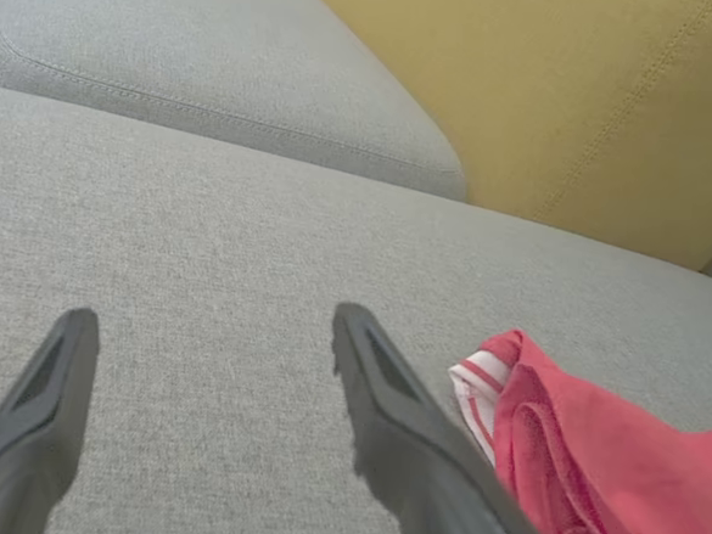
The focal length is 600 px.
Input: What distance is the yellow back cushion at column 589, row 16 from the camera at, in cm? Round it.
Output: 71 cm.
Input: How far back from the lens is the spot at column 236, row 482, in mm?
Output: Roughly 190 mm from the viewpoint.
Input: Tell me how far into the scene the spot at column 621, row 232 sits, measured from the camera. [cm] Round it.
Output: The depth is 77 cm.
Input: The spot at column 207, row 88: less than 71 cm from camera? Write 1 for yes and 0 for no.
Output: 1
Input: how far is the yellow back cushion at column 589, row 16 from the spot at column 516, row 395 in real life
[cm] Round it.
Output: Roughly 59 cm in a straight line.
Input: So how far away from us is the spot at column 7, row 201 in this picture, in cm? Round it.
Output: Approximately 24 cm.
